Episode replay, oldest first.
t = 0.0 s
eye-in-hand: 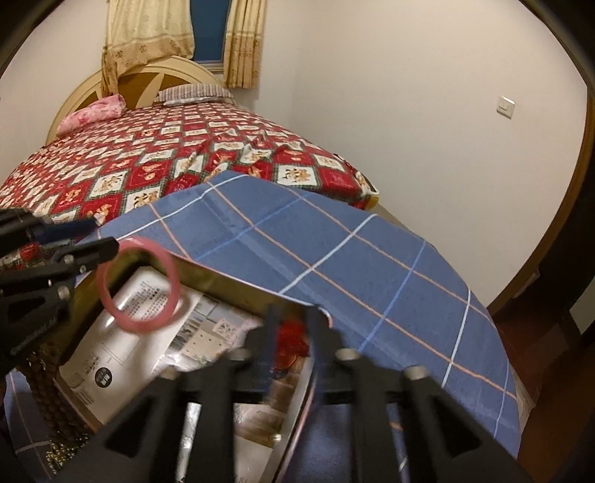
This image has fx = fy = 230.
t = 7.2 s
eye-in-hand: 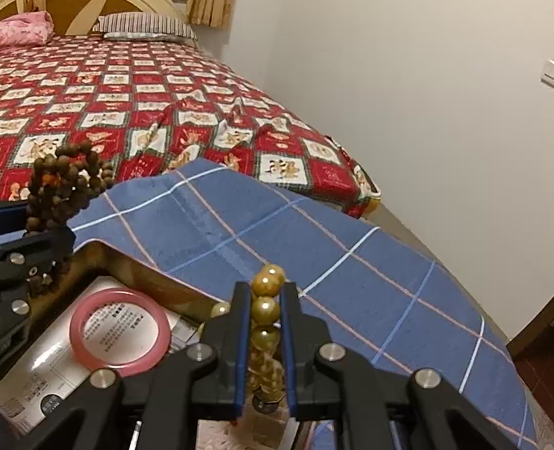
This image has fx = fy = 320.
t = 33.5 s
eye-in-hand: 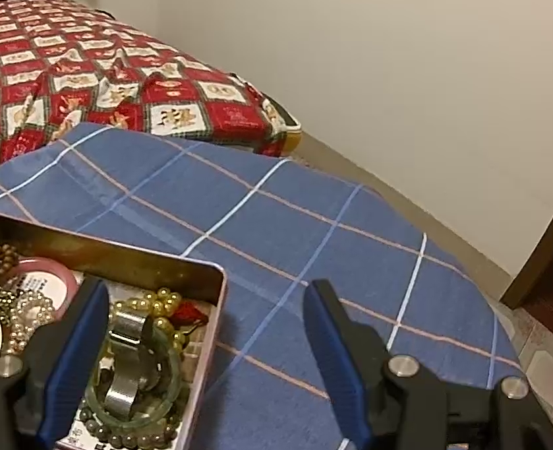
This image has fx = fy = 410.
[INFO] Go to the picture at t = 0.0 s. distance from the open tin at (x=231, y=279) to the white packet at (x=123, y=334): 11.7 centimetres
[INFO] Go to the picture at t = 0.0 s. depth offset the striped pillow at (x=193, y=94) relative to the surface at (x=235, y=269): 110.6 centimetres
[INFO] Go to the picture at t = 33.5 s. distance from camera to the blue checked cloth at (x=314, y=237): 39.0 centimetres
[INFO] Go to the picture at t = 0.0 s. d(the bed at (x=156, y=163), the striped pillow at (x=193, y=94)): 149.9 centimetres
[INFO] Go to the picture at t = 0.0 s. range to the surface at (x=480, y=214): 84.2 centimetres
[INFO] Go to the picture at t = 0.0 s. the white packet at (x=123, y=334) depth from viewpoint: 15.3 centimetres
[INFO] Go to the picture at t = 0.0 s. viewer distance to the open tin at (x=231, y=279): 16.7 centimetres
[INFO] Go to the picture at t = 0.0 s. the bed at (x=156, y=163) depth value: 39.1 centimetres
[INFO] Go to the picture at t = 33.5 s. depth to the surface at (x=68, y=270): 28.5 centimetres
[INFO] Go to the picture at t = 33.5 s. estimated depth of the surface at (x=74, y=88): 54.5 centimetres
